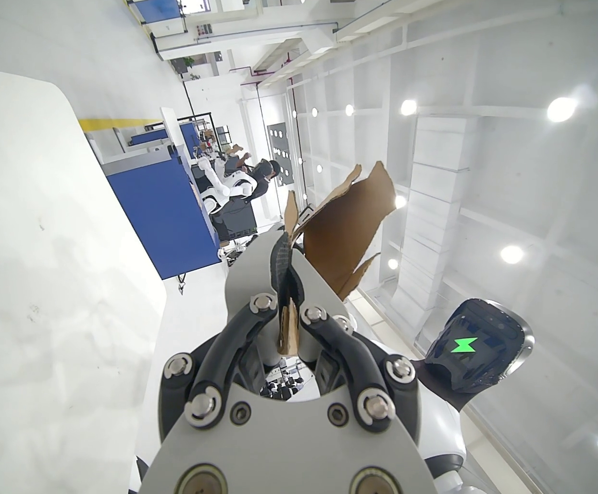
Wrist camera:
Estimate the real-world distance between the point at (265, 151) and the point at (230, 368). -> Approx. 8172 mm.
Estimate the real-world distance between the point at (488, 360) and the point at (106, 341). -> Approx. 778 mm.
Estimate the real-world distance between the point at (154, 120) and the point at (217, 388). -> Approx. 4859 mm.
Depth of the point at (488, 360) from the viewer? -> Approx. 489 mm.
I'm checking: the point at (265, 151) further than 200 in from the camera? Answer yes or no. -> Yes.
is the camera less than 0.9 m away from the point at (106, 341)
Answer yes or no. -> Yes.
